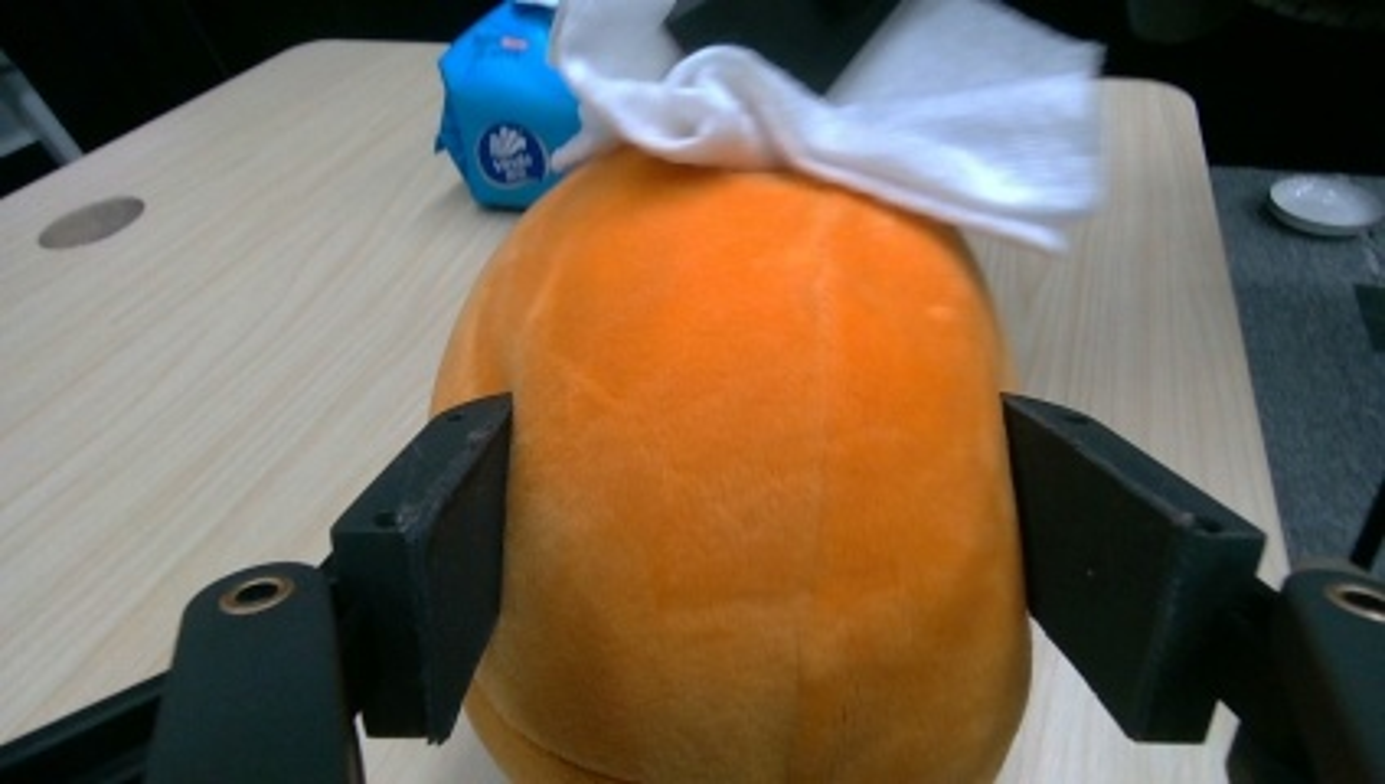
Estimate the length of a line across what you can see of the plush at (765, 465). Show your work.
Actual span ≈ 5.7 cm
Edge pixels: (514, 465), (1007, 465)
Apparent span = 1007 − 514 = 493 px
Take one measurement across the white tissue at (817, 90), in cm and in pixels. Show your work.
Actual span ≈ 8.0 cm
Edge pixels: (554, 44), (1098, 139)
Apparent span = √((1098 − 554)² + (139 − 44)²) = 552 px
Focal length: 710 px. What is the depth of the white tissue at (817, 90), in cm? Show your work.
Depth = focal length × actual span ÷ apparent span = 710 × 8.0 ÷ 552 = 10.3 cm
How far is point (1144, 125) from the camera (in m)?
0.337
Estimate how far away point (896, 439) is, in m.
0.072
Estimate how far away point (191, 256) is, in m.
0.333
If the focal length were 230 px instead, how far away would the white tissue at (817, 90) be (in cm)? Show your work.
Depth = focal length × actual span ÷ apparent span = 230 × 8.0 ÷ 552 = 3.3 cm
